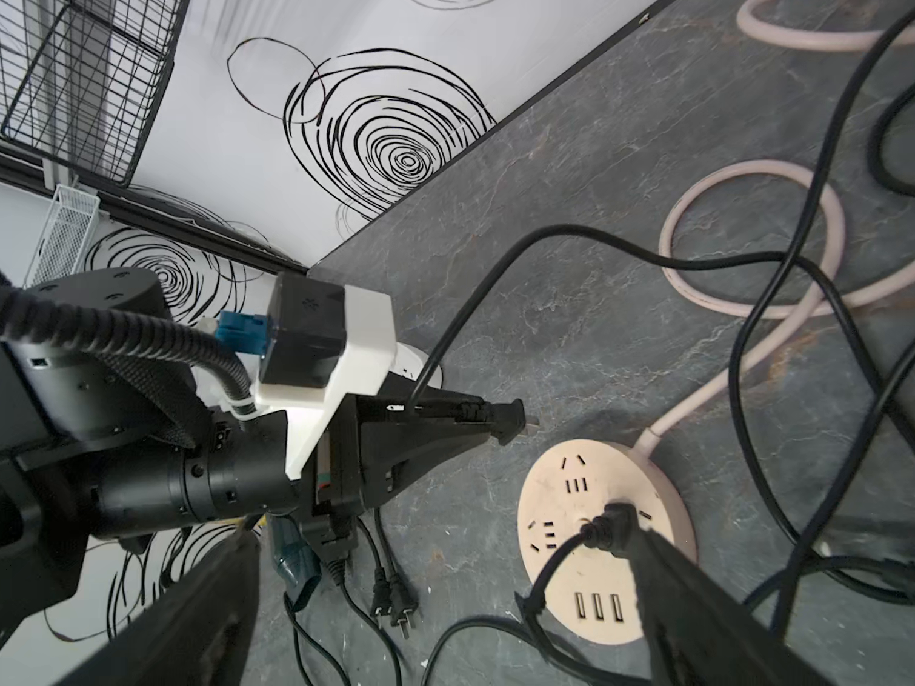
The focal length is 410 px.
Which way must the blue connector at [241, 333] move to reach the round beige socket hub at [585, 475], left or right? right
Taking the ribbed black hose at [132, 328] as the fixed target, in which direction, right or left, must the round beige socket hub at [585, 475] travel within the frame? left
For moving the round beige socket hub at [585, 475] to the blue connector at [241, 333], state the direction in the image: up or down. up
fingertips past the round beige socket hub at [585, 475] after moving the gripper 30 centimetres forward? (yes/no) yes
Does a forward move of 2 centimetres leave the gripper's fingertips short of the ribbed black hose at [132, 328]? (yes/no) yes
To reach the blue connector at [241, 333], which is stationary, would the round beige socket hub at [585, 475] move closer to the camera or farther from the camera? closer
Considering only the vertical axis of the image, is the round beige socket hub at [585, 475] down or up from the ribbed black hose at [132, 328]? down
